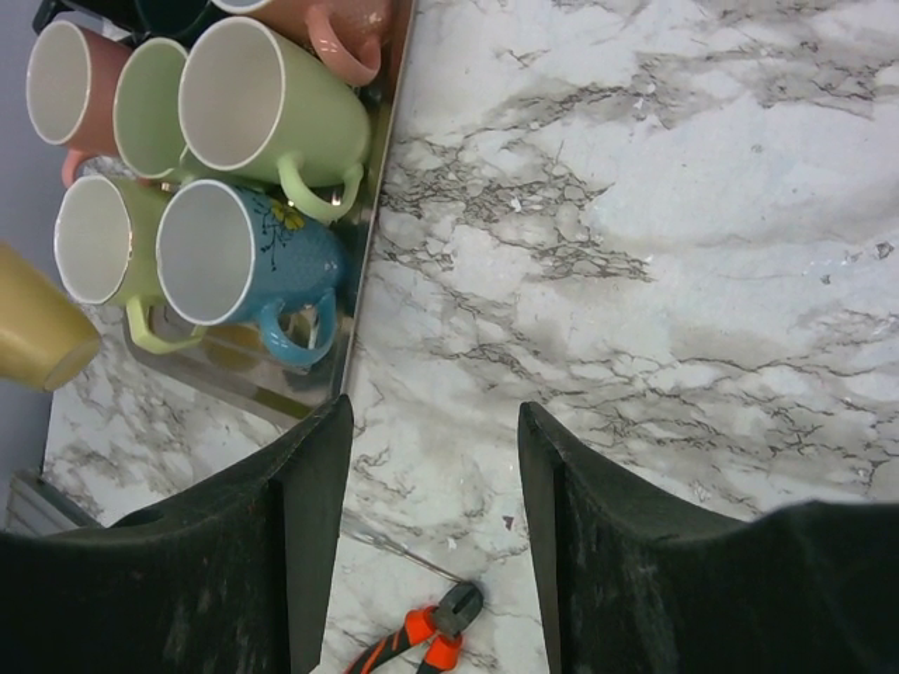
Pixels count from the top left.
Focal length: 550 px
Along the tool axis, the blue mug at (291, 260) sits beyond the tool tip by 163 millimetres.
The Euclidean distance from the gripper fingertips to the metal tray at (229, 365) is 353 millimetres.
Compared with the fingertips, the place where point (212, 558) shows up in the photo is lower.
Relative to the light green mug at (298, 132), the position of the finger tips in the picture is lower.
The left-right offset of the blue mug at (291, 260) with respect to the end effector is 88 millimetres left.
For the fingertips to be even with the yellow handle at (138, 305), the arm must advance 162 millimetres.
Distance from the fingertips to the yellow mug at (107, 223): 332 millimetres.
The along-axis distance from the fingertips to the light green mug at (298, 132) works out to 200 millimetres.
